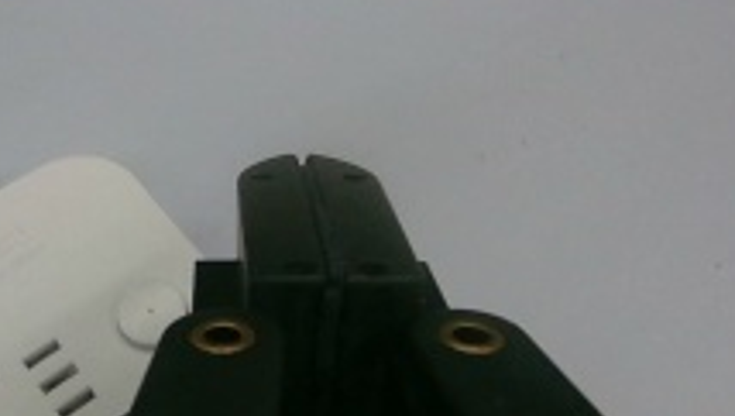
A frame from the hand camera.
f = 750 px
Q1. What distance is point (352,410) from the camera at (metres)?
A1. I'd say 0.087 m.

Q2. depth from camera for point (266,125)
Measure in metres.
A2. Around 0.216 m.

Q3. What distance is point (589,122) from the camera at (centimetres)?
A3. Maybe 23.5 cm.

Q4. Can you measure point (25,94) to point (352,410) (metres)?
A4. Straight line: 0.167 m.

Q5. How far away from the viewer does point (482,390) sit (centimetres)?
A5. Somewhere near 7.1 cm.

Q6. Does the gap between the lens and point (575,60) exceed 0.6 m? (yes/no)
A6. no

